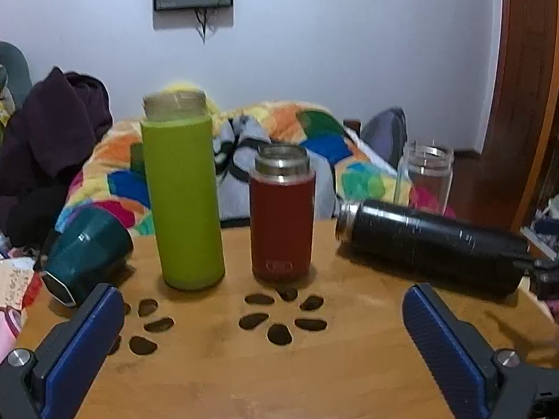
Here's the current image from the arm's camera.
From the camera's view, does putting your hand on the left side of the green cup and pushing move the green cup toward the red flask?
yes

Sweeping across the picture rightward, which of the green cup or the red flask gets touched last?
the red flask

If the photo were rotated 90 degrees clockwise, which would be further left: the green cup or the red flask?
the green cup

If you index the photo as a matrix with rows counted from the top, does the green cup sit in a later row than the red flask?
yes

